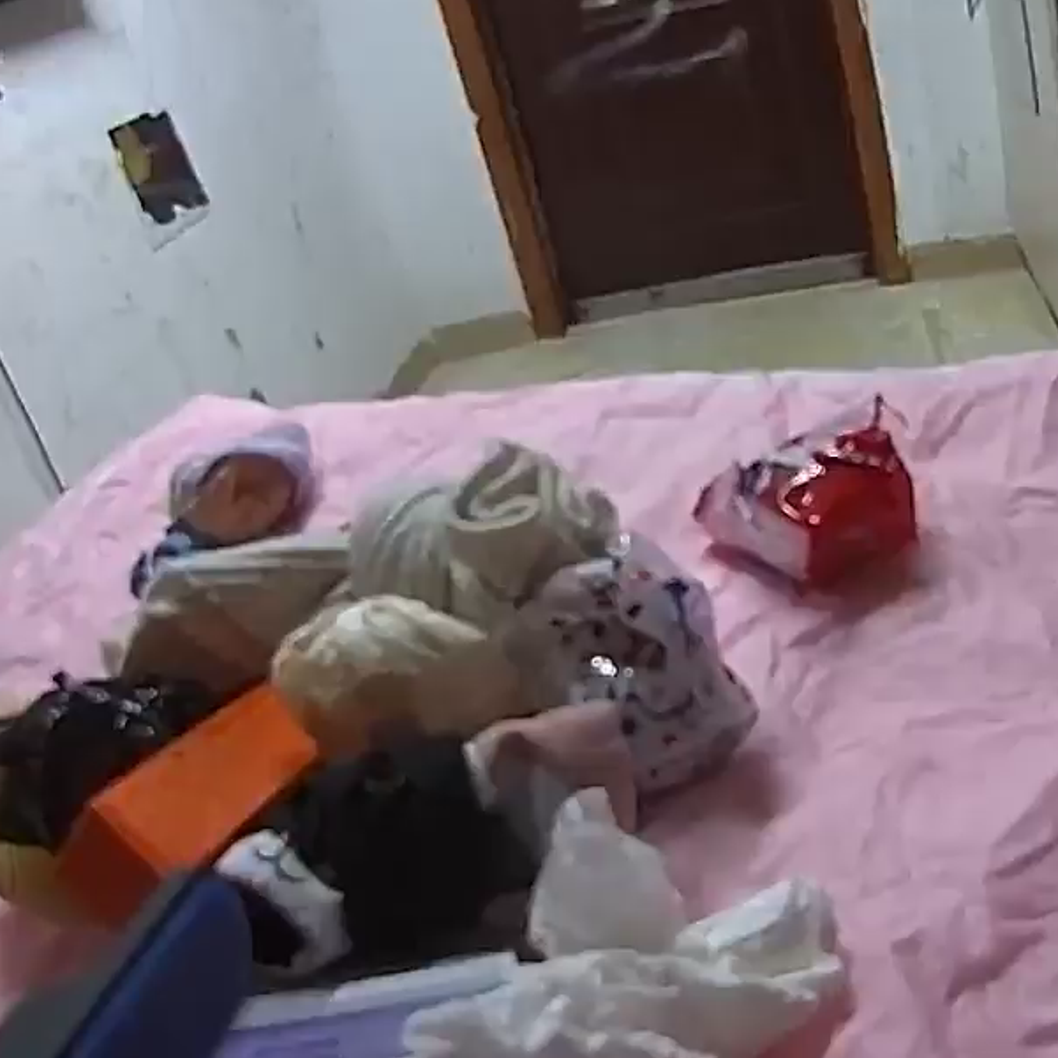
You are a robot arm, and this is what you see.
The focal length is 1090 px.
How broad is the red snack wrapper at (817, 508)?
1. 3.9 cm 2. 8.1 cm
=> 1.
Please compute the straight-line distance between the red snack wrapper at (817, 508) and the white tissue at (610, 1050).
1. 56.0 cm 2. 30.8 cm 3. 17.0 cm 4. 101.7 cm
=> 3.
Is the white tissue at (610, 1050) nearer to the camera than the red snack wrapper at (817, 508), or the other way round?
1. the white tissue 2. the red snack wrapper
=> 1.
how long is the red snack wrapper at (817, 508)
1. 5.6 cm 2. 8.7 cm
=> 1.
